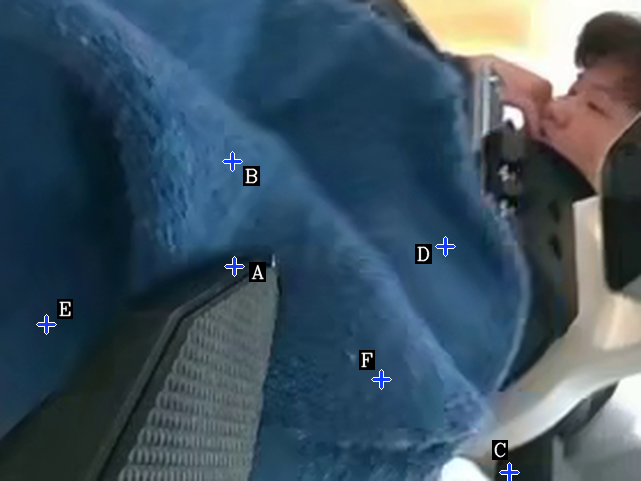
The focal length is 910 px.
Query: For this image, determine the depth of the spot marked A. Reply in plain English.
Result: Around 9.5 cm.
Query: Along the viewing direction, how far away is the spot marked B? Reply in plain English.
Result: It's about 10.1 cm away.
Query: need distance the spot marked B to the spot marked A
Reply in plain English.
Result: About 1.2 cm.
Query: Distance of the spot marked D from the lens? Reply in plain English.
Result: 14.4 cm or so.
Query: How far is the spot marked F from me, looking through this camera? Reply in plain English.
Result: Around 11.5 cm.
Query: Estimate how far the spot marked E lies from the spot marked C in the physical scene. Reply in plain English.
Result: They're about 14.9 cm apart.
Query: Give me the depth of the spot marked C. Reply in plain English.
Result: Around 22.5 cm.
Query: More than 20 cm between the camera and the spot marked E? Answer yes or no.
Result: no
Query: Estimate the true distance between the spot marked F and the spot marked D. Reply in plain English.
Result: 3.6 cm
